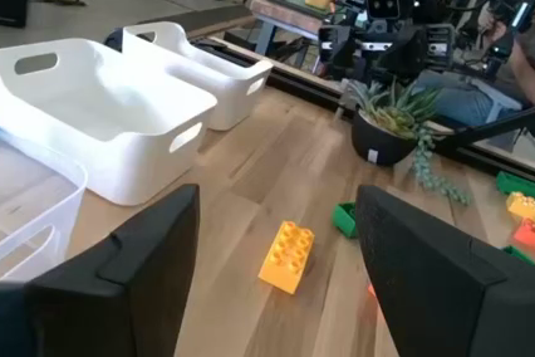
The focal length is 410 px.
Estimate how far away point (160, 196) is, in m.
0.389
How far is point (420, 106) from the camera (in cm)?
58.8
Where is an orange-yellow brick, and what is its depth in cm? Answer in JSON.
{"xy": [288, 255], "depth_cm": 33.4}
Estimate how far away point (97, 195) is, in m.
0.363
